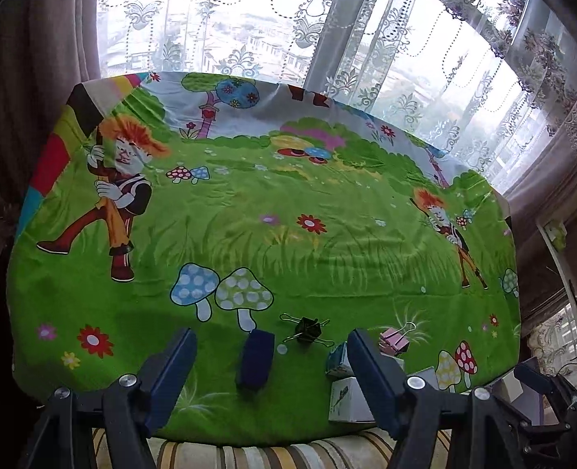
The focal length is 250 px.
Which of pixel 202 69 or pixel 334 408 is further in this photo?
pixel 202 69

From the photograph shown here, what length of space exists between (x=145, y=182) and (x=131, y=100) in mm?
170

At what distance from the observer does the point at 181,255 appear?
9.81 inches

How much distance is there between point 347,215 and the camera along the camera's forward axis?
0.37 meters

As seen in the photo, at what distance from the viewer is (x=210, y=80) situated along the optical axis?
46.0cm

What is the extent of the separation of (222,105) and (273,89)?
126 mm

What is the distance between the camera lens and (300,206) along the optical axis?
35.2cm

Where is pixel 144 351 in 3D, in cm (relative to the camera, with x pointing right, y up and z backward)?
(-12.6, -10.0, -17.6)

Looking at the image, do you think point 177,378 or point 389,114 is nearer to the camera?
point 177,378

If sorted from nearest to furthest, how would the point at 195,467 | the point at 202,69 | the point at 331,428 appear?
the point at 195,467
the point at 331,428
the point at 202,69

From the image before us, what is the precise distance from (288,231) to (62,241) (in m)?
0.27

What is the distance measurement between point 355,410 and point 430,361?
15.7 cm

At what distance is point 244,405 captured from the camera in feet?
0.57

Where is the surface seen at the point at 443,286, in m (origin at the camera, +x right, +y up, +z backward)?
(0.248, -0.075, -0.340)

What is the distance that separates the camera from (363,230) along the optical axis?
1.178 ft

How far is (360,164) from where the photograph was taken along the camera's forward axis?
0.49 m

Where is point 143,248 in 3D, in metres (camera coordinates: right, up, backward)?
(-0.157, -0.011, -0.241)

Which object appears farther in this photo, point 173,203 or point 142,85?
point 142,85

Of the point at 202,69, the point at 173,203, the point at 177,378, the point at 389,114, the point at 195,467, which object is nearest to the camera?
the point at 177,378

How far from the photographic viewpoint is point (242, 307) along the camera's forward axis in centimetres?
23.3

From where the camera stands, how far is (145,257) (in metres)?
0.23

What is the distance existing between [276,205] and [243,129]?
8.49 inches

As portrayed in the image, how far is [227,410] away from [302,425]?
6.9 cm
